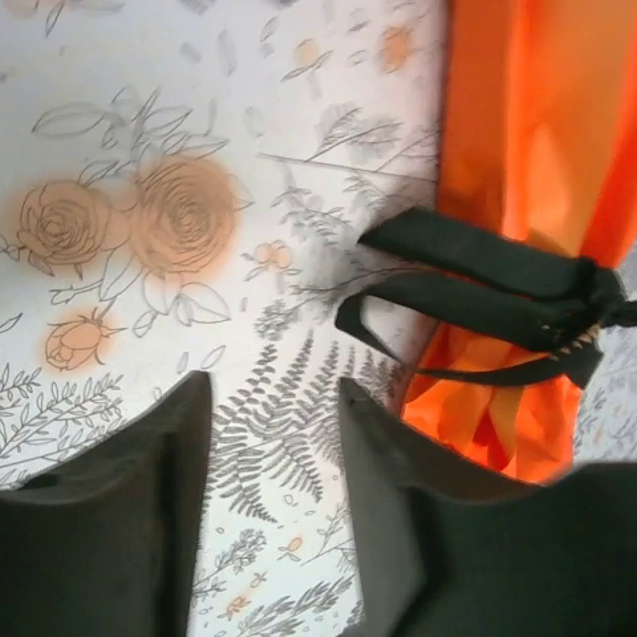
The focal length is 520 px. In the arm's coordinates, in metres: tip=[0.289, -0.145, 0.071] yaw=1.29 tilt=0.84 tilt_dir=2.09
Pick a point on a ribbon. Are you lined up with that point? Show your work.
Ribbon: at (487, 293)
Where the gripper would land if it went straight down: (176, 330)
Error right in the image ≈ 0.136 m
Error up in the image ≈ 0.002 m
Image right, in the arm's axes = (cos(yaw), sin(yaw)) = (cos(1.29), sin(1.29)) = (0.277, 0.961)
Image up, in the arm's axes = (-sin(yaw), cos(yaw)) = (-0.961, 0.277)
Move = error right * image right + error up * image up = 0.136 * (0.277, 0.961) + 0.002 * (-0.961, 0.277) = (0.036, 0.131) m
New position = tip + move = (0.289, -0.145) + (0.036, 0.131) = (0.325, -0.014) m
Distance to move = sqrt(0.036^2 + 0.131^2) = 0.136 m
Lined up (within 0.02 m)? 0.136 >= 0.02, so no
